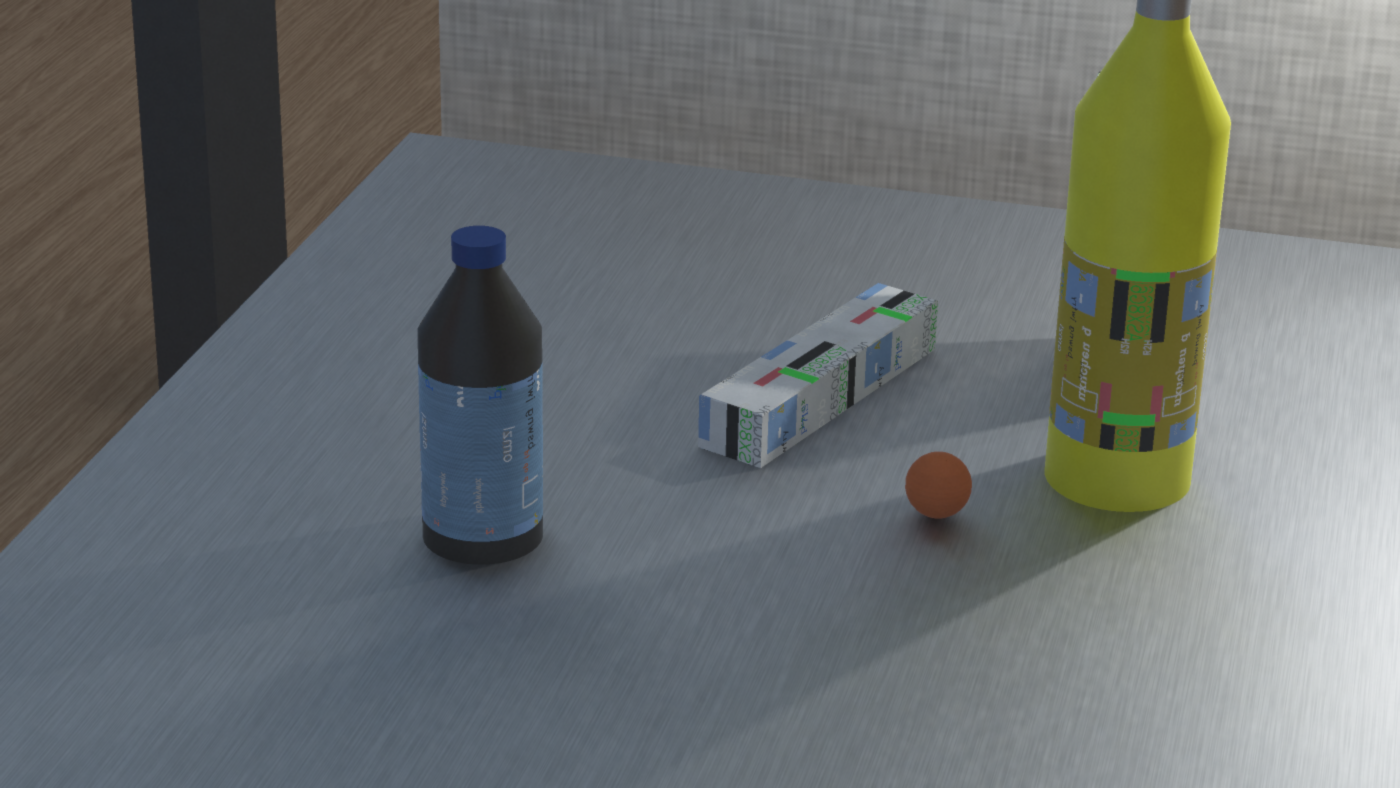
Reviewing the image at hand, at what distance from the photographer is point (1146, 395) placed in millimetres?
1651

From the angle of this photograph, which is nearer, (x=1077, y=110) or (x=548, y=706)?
(x=548, y=706)

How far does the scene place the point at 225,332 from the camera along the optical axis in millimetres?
1880

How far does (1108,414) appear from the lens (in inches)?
65.35

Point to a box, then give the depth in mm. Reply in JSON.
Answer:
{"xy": [816, 375], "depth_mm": 1757}

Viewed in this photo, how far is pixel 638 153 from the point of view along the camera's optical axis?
7.488ft

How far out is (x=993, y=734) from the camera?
147.0 centimetres

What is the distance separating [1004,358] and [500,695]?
0.517 meters

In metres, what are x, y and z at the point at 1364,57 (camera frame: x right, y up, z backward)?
(0.489, 0.248, -2.099)

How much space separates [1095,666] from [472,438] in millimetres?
363

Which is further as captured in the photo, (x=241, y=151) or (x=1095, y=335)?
(x=241, y=151)

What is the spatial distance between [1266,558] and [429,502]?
1.578 ft

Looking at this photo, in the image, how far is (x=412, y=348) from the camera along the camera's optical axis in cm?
186.4

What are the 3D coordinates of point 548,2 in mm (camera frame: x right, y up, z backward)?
(-119, 309, -2245)

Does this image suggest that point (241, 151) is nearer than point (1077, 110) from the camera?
No

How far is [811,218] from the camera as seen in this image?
6.797 feet

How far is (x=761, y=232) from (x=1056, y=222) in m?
0.217

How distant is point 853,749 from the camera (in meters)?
1.455
